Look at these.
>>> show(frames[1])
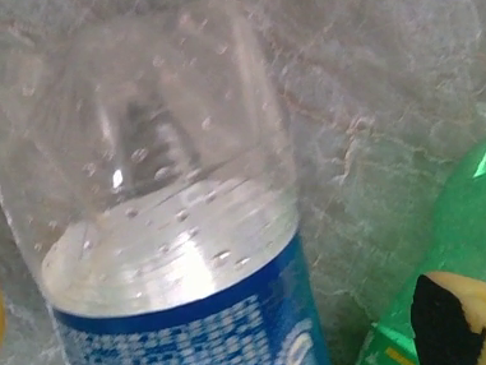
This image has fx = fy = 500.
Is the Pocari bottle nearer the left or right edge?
left

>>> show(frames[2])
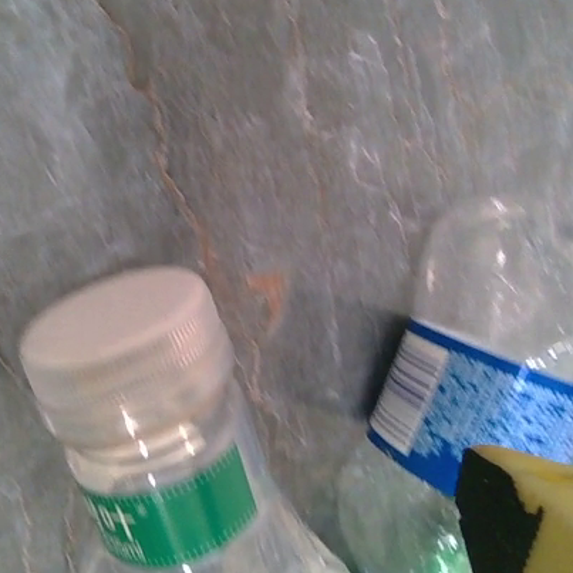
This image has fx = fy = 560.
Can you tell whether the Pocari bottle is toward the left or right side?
right

